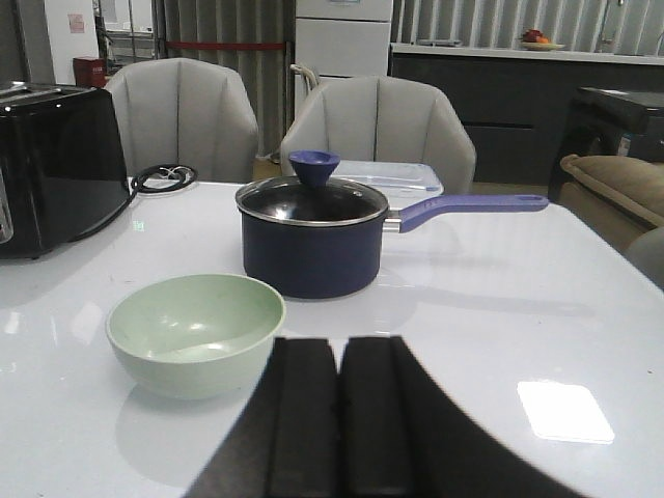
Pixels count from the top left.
Prompt: how much behind the green bowl located at (195, 330) is the spot at pixel (425, 141)
Response: The distance from the camera to the spot at pixel (425, 141) minus the distance to the green bowl located at (195, 330) comes out to 91.2 cm.

Prompt: how much behind the spot at pixel (18, 463) is the spot at pixel (149, 145)
Response: The distance from the camera to the spot at pixel (149, 145) minus the distance to the spot at pixel (18, 463) comes out to 125.9 cm.

Prompt: how much behind the spot at pixel (185, 296) is the spot at pixel (483, 259)
Response: The distance from the camera to the spot at pixel (483, 259) minus the distance to the spot at pixel (185, 296) comes out to 17.8 cm.

Prompt: What's the camera depth reading for the spot at pixel (38, 328)?
Response: From the viewpoint of this photo, the spot at pixel (38, 328) is 48.0 cm away.

Prompt: Length of the straight line joining the spot at pixel (483, 259) and the green bowl located at (195, 330)?
Response: The estimated distance from the green bowl located at (195, 330) to the spot at pixel (483, 259) is 37.8 cm.

Prompt: Tell me how far into the scene the spot at pixel (383, 341) sits, measured from the camera.
Response: The z-distance from the camera to the spot at pixel (383, 341) is 11.3 cm.

